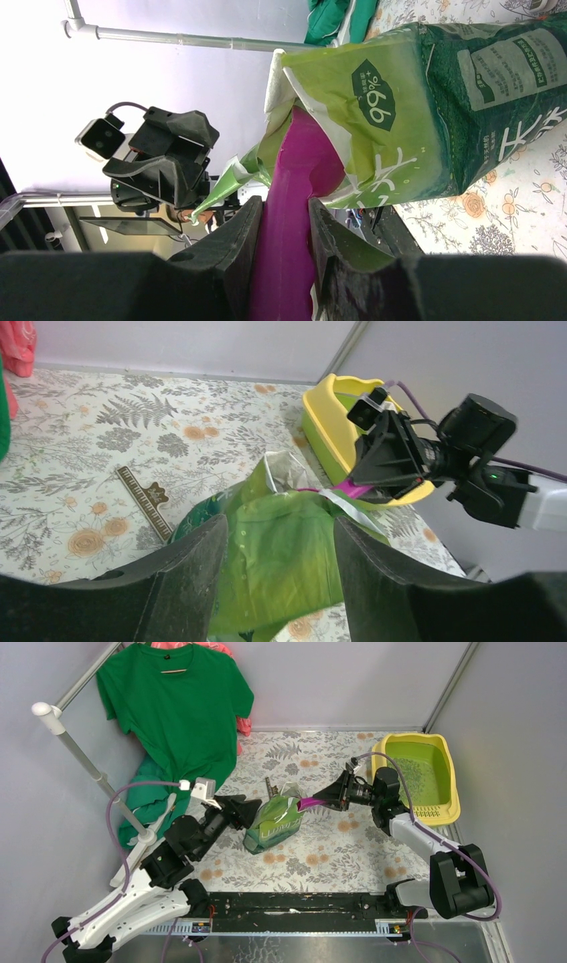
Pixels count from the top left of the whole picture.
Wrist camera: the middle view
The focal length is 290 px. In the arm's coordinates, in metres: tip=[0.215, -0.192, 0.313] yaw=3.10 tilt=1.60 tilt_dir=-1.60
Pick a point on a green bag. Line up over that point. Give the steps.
Green bag: pixel (281, 548)
Spot straight below the gripper: (224, 592)
Offset right in the image ≈ 0.033 m
Offset up in the image ≈ 0.029 m
Image right, in the arm's axes = (cos(yaw), sin(yaw)) = (cos(3.10), sin(3.10)) = (-0.999, 0.042)
Image up, in the arm's axes = (-sin(yaw), cos(yaw)) = (-0.042, -0.999)
Move = offset right · image right + offset up · image up = 0.033 · (-0.999, 0.042) + 0.029 · (-0.042, -0.999) = (-0.034, -0.028) m
New position = tip + move = (0.215, -0.192) + (-0.034, -0.028) = (0.181, -0.220) m
Length of the move = √((-0.034)² + (-0.028)²) = 0.044 m
Lined up to begin with (within 0.02 m)? 0.044 ≥ 0.02, so no
